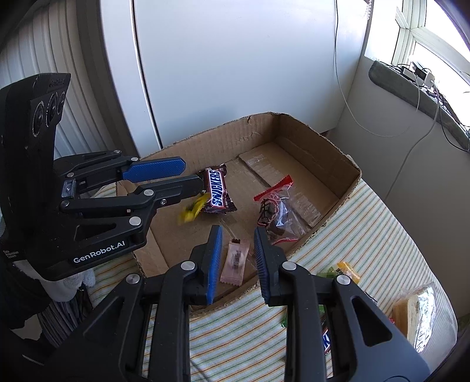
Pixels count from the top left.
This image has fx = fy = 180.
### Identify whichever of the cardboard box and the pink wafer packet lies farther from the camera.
The cardboard box lies farther out.

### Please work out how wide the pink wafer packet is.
Around 2.1 cm, I'd say.

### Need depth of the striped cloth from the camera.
The camera is 20.7 cm from the striped cloth.

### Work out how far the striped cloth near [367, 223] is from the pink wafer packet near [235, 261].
I get 19.7 cm.

